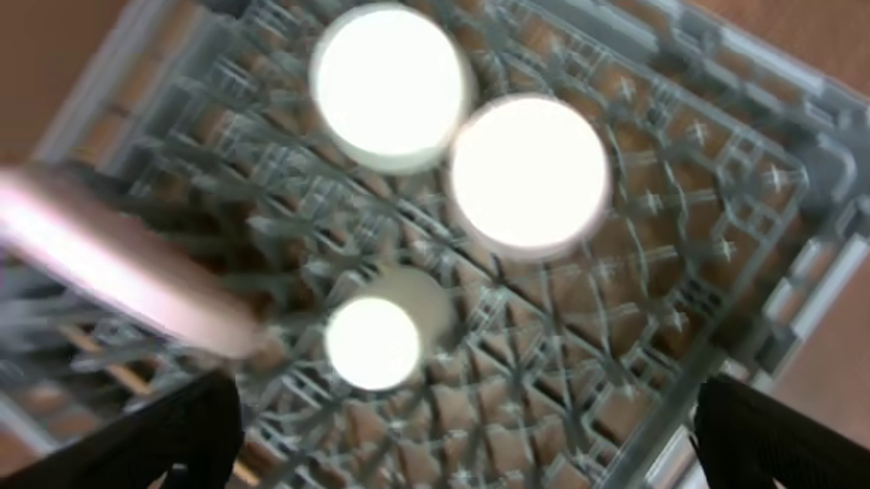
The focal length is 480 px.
Determine whether the gripper is lined up with the white bowl at (x=390, y=84) to a tolerance of 31 mm. Write 1 for yes and 0 for no.
Answer: 0
Determine whether the gripper is lined up with the white cup at (x=532, y=177) to a tolerance of 30 mm. Write 1 for yes and 0 for no.
Answer: 0
How much reach is still needed along the approach axis to get level with the white cup at (x=532, y=177) (millimetres)?
Answer: 214
Along the approach direction, how far must the gripper still advance to reach the white bowl at (x=390, y=84) (millimetres)?
Answer: 251
